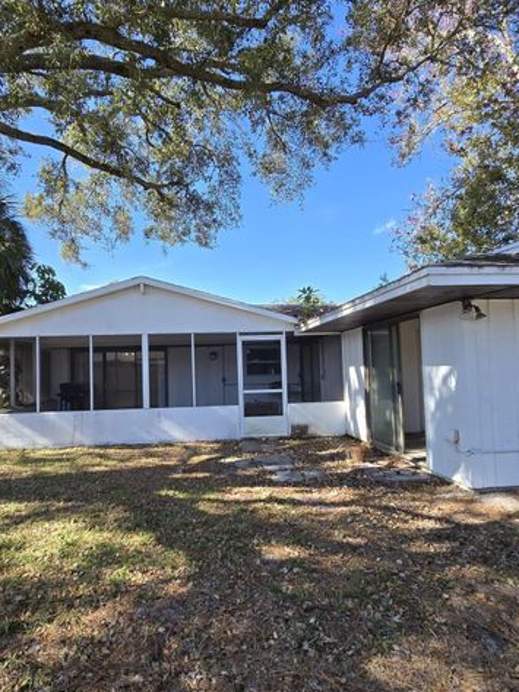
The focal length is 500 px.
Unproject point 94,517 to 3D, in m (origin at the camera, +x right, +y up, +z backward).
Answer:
(-1.89, -1.95, -5.59)

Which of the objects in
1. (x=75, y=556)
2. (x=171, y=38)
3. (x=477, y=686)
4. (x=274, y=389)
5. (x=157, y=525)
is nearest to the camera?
(x=477, y=686)

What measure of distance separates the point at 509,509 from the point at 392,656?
3469mm

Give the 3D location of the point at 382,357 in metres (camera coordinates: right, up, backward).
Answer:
(2.31, -0.22, -9.53)

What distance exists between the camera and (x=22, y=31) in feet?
18.6

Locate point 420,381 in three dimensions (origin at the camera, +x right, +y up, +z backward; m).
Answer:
(3.51, -0.77, -11.08)

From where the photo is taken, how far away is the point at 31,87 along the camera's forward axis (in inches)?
284

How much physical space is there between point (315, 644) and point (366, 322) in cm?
776

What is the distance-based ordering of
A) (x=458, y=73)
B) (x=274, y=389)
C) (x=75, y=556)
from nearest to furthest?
(x=75, y=556) < (x=458, y=73) < (x=274, y=389)

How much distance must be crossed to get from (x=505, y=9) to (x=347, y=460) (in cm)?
718

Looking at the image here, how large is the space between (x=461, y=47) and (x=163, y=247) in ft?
27.0

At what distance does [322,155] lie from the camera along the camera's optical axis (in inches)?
377

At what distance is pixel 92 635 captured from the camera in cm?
313

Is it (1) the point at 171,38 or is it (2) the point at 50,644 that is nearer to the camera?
(2) the point at 50,644

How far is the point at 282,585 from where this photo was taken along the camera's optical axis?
3805 millimetres

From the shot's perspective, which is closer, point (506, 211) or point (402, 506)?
point (402, 506)

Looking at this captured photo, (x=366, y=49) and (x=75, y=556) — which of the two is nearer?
(x=75, y=556)

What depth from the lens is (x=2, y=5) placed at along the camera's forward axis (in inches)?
212

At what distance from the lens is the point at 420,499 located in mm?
6266

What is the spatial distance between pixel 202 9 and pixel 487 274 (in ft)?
16.1

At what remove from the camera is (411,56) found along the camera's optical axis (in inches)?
331

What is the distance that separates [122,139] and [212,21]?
284 centimetres

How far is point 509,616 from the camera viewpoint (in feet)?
11.2
